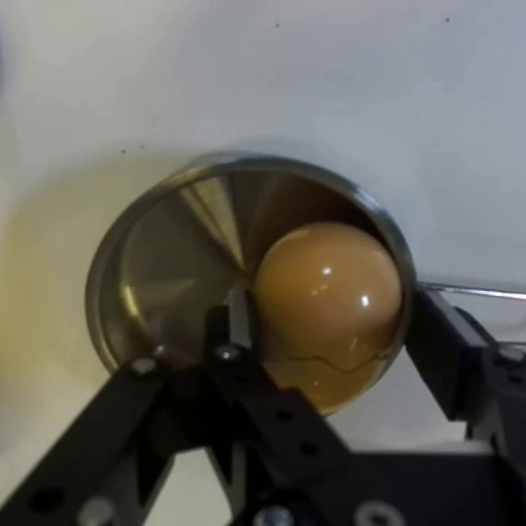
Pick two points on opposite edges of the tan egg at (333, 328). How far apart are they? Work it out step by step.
Real size ≈ 5.6 cm
Edges: (317, 222), (345, 406)
Size in the image = sqrt((345 - 317)^2 + (406 - 222)^2) = 186 px
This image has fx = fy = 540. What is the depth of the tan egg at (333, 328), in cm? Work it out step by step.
Depth = focal length * real size / size in the image = 540 * 5.6 / 186 = 16.3 cm
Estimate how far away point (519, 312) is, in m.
0.18
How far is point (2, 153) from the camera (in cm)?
16.7
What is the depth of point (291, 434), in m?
0.09
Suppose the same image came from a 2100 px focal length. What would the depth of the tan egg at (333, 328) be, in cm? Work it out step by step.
Depth = focal length * real size / size in the image = 2100 * 5.6 / 186 = 63.2 cm
